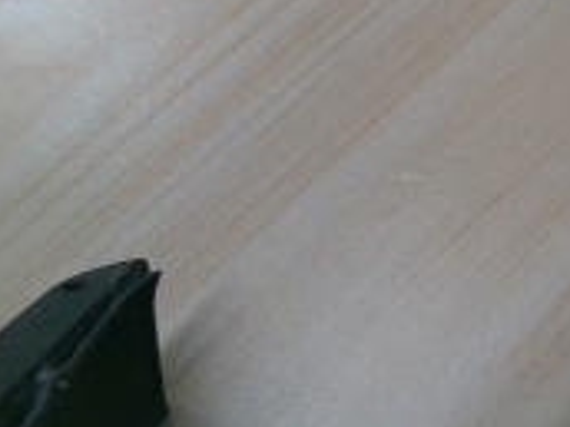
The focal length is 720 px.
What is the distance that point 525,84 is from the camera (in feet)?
0.423

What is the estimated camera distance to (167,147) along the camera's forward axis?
5.15 inches

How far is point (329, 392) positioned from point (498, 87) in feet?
0.211

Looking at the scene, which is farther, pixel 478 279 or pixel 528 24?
pixel 528 24

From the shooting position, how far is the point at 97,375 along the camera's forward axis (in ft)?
0.252

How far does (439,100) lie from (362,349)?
4.9cm

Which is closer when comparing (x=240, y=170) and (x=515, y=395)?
(x=515, y=395)

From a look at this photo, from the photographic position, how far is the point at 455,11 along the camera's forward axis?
0.140 metres

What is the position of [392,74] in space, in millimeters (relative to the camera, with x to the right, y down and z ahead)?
(20, -26, 134)

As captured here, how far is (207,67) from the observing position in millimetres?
140

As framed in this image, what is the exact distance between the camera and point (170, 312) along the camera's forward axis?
0.114 metres

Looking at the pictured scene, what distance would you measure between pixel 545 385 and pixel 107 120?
0.290 feet

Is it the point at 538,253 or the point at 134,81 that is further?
the point at 134,81

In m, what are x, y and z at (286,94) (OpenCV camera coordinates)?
(0.001, -0.022, 0.134)

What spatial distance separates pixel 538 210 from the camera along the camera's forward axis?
11.5 cm

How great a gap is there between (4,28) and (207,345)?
0.081 metres

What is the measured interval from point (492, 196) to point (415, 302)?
0.077 ft

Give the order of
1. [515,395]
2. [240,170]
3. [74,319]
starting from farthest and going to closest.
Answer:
[240,170]
[515,395]
[74,319]

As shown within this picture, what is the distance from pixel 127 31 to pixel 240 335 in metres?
0.069

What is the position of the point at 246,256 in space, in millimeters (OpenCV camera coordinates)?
(-6, 7, 118)

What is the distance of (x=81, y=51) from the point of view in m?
0.145

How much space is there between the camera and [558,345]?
0.103 m

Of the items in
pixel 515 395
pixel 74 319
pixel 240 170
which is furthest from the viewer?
pixel 240 170
